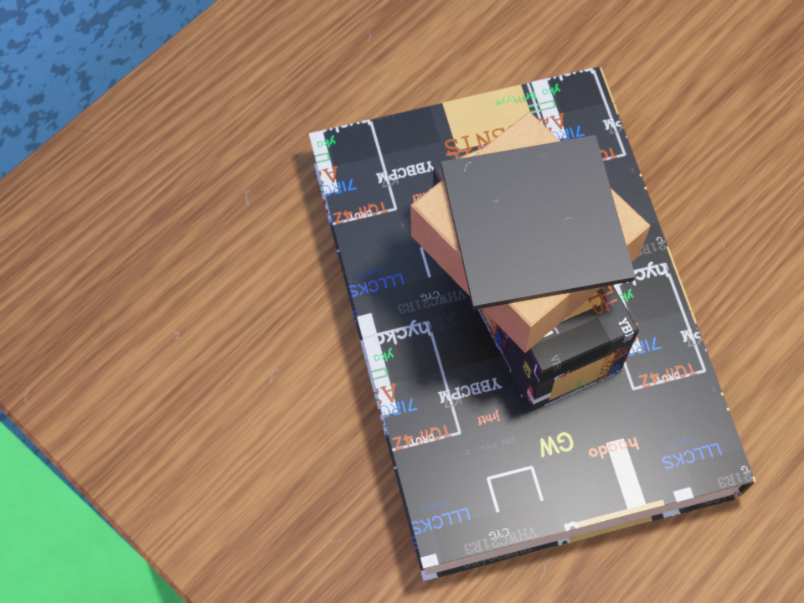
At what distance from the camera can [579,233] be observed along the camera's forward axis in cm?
44.5

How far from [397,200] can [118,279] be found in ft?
0.42

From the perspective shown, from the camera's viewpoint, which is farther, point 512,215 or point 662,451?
point 662,451

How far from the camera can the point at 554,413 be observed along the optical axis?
0.50 metres

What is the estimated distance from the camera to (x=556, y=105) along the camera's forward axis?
55.6cm

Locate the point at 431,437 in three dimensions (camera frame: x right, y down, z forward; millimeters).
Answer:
(12, 54, 500)

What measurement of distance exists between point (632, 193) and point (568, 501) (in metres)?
0.14

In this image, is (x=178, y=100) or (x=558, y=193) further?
(x=178, y=100)

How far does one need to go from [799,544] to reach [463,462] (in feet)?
0.46

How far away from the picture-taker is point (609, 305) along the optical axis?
0.47m

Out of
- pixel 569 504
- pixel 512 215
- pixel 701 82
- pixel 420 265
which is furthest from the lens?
pixel 701 82

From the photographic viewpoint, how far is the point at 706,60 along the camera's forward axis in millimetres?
597

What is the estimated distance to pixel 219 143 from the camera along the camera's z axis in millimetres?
584

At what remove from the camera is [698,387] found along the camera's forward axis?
0.51 metres

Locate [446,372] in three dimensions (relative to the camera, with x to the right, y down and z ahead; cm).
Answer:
(1.8, 2.8, 51.0)

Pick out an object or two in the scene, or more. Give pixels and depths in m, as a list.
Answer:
- book [460, 380]: 0.508 m

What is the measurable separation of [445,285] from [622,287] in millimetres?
73

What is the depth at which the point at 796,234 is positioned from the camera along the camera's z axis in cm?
56.3
